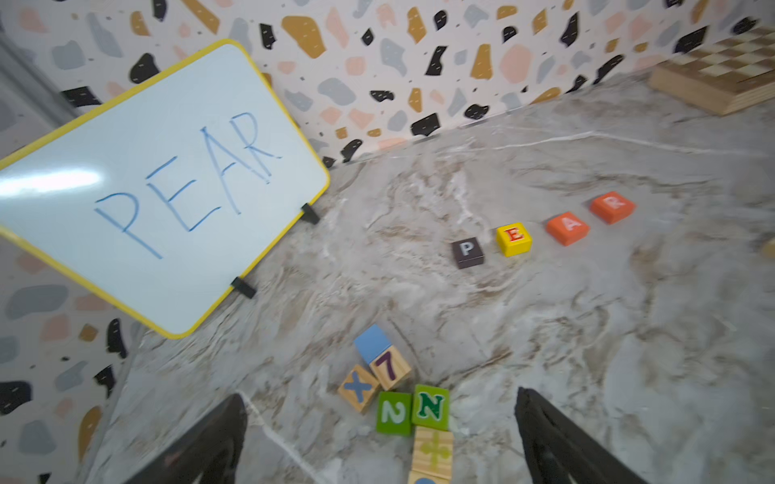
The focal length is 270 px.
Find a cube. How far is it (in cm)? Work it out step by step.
Location: (515, 240)
Edges: (498, 243), (529, 235)
Apparent size = sqrt((529 - 498)**2 + (243 - 235)**2) = 32 px
Actual size ~ 3.4 cm
Depth = focal length * actual size / apparent size = 270 * 3.4 / 32 = 28.7 cm
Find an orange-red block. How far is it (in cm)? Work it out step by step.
Location: (612, 207)
Edges: (603, 219), (621, 195)
Apparent size = sqrt((621 - 603)**2 + (219 - 195)**2) = 30 px
Actual size ~ 3.5 cm
Depth = focal length * actual size / apparent size = 270 * 3.5 / 30 = 31.5 cm
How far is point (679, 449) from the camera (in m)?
0.20
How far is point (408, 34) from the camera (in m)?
0.42
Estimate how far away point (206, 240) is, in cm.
33.2
